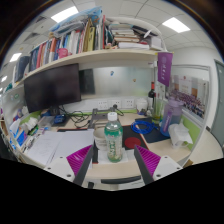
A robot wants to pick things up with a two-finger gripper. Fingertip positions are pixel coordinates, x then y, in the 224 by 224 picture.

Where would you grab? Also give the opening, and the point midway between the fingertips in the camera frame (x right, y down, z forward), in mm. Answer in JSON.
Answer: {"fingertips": [[104, 124], [122, 123]], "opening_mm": 57, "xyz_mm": [4, 39, 267]}

